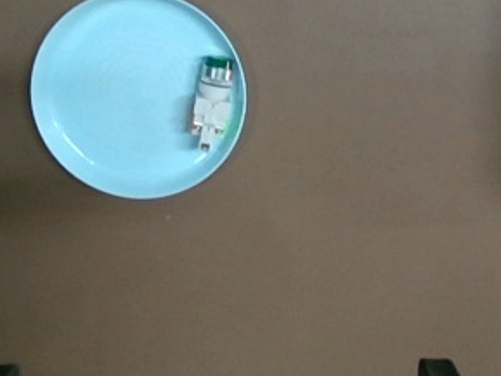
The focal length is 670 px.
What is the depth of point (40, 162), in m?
0.609
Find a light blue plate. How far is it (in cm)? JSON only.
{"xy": [118, 63], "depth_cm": 58.7}
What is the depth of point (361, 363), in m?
0.681
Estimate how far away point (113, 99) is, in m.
0.594
